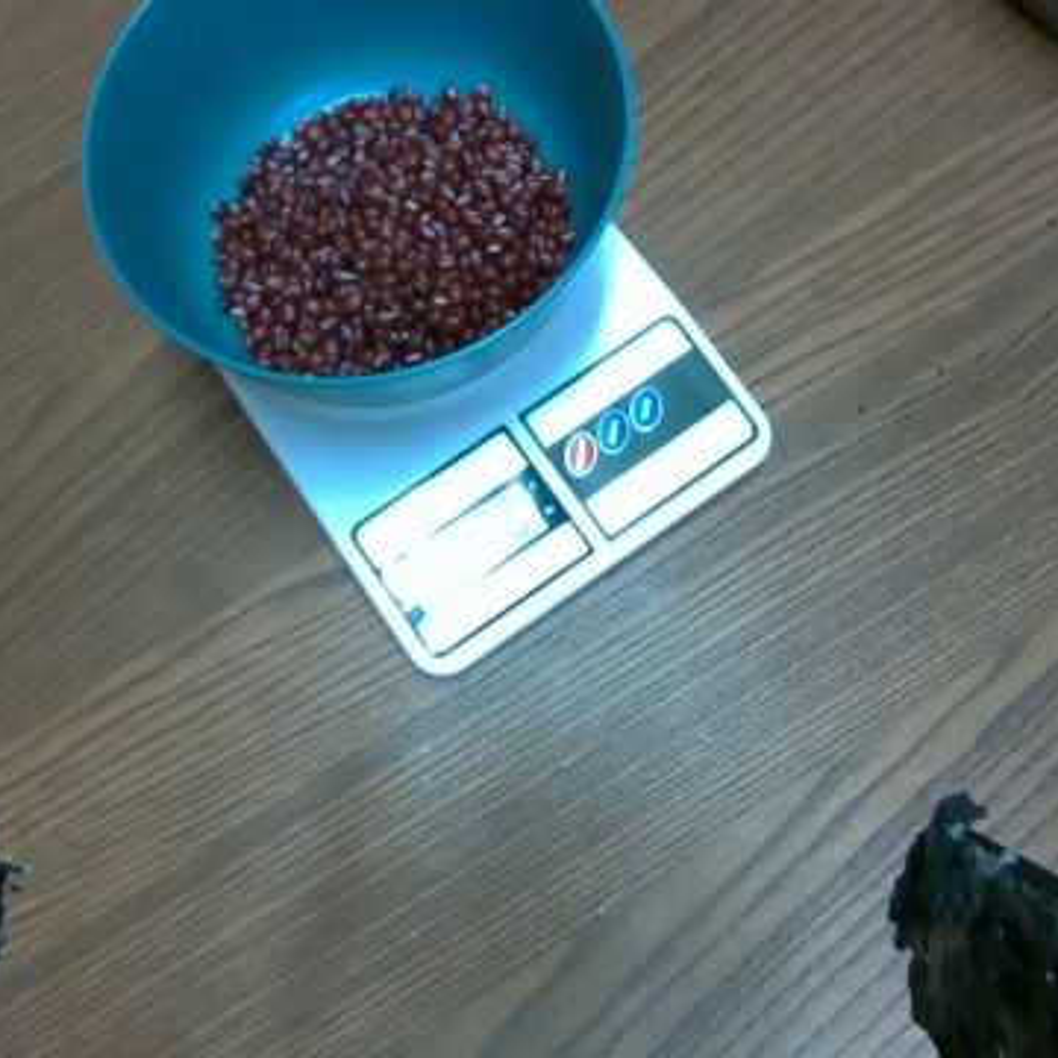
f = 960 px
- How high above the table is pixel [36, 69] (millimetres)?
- 0 mm
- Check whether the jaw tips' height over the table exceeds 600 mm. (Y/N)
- N
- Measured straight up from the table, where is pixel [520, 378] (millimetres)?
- 23 mm
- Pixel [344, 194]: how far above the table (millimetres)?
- 51 mm
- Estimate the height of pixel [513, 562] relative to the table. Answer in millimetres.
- 16 mm
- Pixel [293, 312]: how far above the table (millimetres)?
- 55 mm
